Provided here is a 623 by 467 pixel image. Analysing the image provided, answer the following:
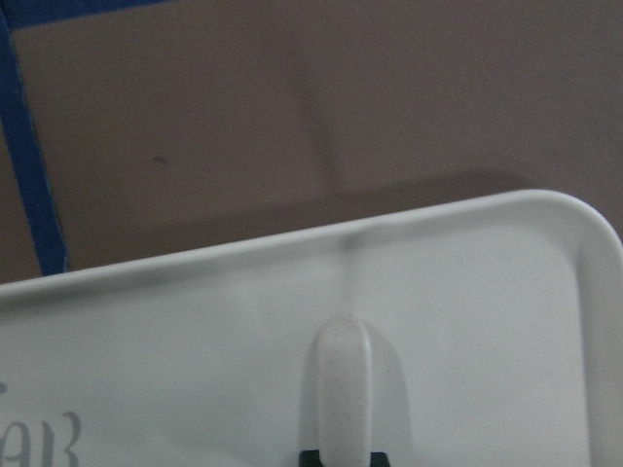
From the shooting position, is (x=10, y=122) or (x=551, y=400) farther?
(x=551, y=400)

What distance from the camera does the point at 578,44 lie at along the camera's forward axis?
14.9 centimetres

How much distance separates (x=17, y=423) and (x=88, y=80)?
0.120m

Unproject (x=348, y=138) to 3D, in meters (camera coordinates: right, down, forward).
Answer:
(0.012, -0.032, 0.150)

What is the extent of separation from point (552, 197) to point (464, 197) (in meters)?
0.028

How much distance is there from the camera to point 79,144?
146 millimetres

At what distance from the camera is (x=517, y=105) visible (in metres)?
0.151

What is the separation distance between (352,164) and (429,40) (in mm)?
47

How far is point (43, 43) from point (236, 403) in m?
0.134

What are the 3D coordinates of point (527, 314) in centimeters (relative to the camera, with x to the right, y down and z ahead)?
(7.6, 2.8, 16.0)

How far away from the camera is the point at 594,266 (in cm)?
15.7

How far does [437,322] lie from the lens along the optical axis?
0.521ft

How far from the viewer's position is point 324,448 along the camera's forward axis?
0.143 m

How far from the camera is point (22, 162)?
5.75 inches

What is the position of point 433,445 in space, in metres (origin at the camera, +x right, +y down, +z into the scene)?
(0.044, 0.076, 0.163)

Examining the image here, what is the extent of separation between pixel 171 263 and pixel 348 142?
7.1 centimetres

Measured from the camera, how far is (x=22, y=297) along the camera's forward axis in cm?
14.9

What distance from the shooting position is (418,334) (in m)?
0.159

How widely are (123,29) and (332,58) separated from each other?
6.6cm
